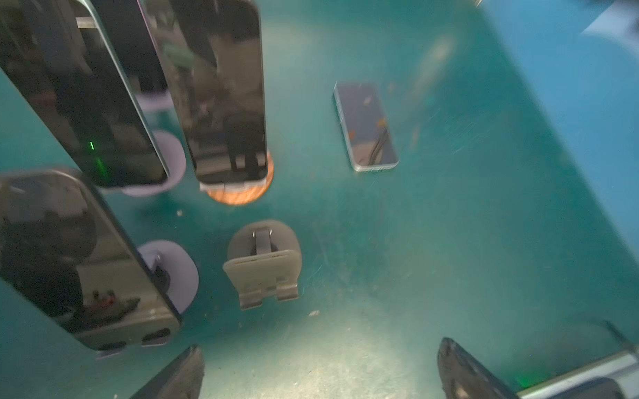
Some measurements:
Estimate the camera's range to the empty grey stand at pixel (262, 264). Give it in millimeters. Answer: around 179 millimeters
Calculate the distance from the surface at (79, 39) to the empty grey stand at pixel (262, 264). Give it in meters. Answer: around 0.181 meters
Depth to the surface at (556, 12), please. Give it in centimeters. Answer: around 47.3 centimeters
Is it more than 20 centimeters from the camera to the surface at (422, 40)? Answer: yes
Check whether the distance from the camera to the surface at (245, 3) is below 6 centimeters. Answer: no
